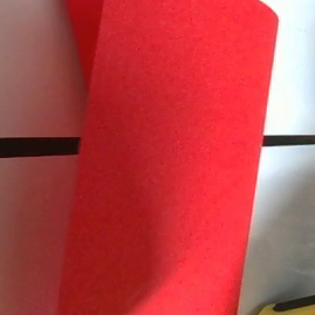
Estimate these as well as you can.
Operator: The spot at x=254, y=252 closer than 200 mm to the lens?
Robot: yes
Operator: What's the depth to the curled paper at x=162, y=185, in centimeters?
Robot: 10.4 cm
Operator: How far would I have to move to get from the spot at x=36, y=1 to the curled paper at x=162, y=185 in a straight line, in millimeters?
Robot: 46 mm
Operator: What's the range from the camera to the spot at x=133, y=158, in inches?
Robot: 3.8 in
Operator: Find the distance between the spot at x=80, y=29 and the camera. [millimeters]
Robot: 97 mm
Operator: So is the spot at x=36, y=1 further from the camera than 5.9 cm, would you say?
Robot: yes
